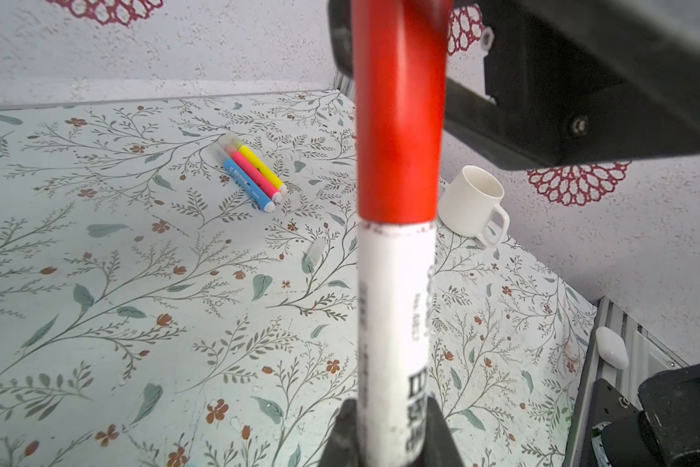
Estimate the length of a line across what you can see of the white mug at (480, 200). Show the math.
Physical size ≈ 11.1 cm
Opposite edges: (464, 236), (492, 175)
Size in pixels = √((492 − 464)² + (236 − 175)²) = 67 px
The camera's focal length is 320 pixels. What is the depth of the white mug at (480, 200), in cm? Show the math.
Distance from the camera = focal length × physical size ÷ size in pixels = 320 × 11.1 ÷ 67 = 53.0 cm
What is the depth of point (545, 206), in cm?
62.5
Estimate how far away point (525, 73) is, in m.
0.100
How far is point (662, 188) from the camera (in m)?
0.509
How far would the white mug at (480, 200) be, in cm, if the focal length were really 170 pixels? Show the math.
Distance from the camera = focal length × physical size ÷ size in pixels = 170 × 11.1 ÷ 67 = 28.2 cm
